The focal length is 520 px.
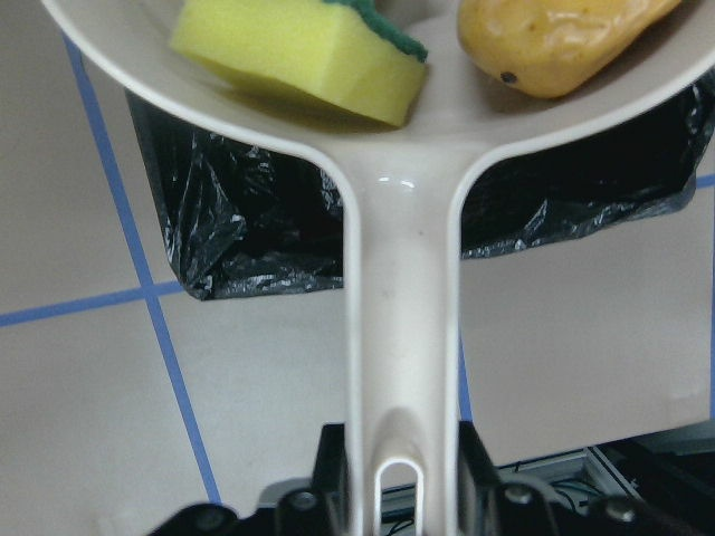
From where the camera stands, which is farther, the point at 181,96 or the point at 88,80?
the point at 88,80

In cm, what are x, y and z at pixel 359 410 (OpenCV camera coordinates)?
(0.0, 3.7, 13.6)

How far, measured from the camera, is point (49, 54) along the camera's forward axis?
1.170 ft

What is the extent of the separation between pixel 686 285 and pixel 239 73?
44.4cm

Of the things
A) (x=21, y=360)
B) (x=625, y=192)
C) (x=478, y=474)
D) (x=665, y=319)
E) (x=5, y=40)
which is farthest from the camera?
(x=665, y=319)

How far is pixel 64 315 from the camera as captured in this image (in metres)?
0.408

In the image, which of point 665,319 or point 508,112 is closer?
point 508,112

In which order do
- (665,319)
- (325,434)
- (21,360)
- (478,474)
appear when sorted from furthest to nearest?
(665,319), (21,360), (325,434), (478,474)

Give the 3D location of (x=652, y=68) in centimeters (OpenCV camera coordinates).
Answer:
(7.7, -5.3, 13.5)

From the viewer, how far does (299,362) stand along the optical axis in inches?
17.23

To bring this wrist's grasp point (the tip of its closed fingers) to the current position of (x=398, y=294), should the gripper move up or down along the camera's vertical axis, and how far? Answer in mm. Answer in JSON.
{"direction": "up", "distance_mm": 51}

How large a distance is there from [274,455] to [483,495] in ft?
1.221

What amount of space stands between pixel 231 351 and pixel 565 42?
35.5 cm

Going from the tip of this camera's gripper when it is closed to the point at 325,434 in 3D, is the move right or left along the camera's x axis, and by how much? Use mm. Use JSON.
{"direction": "left", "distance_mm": 22}

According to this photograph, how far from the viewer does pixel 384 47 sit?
154 millimetres

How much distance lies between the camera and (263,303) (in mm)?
422

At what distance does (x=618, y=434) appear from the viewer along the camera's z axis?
0.485 meters

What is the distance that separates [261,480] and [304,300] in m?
0.173

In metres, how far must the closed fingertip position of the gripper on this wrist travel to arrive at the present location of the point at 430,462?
0.025

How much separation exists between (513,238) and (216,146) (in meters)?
0.171

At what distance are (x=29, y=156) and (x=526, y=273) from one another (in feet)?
1.289

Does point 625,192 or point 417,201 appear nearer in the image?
point 417,201

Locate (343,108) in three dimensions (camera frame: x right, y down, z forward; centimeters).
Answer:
(-0.5, -5.0, 16.1)

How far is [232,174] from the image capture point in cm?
30.0

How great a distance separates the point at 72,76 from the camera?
36.2cm

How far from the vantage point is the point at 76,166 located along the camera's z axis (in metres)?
0.378

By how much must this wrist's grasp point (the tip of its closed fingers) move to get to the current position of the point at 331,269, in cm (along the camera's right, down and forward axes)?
(-2.8, -5.8, 13.7)
